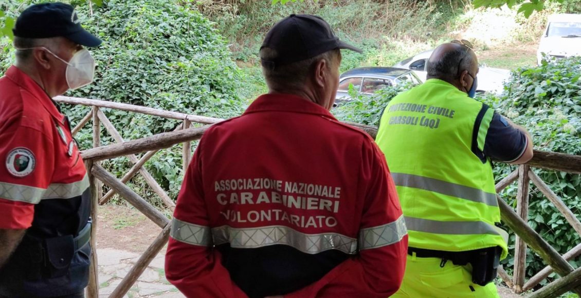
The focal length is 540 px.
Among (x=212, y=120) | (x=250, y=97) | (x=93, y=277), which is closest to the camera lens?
(x=93, y=277)

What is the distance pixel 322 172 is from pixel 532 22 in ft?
67.7

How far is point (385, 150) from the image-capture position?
2.26 meters

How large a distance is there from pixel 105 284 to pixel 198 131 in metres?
2.61

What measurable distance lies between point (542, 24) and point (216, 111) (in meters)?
14.9

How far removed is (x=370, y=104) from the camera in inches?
289

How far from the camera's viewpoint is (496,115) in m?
2.11

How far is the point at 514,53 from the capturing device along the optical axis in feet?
60.0

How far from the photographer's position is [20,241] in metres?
2.00

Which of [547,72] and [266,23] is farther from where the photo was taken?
[266,23]

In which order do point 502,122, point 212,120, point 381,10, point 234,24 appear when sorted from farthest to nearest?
1. point 381,10
2. point 234,24
3. point 212,120
4. point 502,122

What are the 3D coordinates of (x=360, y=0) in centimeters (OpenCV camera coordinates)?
(272, -578, 2102)

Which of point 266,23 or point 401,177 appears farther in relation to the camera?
point 266,23

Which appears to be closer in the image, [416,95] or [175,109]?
[416,95]

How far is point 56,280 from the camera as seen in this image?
7.11 ft

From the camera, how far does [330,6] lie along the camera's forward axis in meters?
20.5

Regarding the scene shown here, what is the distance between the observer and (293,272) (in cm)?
146

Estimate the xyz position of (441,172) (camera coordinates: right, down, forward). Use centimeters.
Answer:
(58, 9, 208)

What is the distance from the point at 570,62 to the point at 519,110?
4.64ft

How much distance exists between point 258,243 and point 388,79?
400 inches

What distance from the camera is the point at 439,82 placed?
225cm

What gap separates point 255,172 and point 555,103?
20.0ft

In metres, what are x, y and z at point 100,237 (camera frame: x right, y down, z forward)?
(-2.24, 1.04, 6.40)
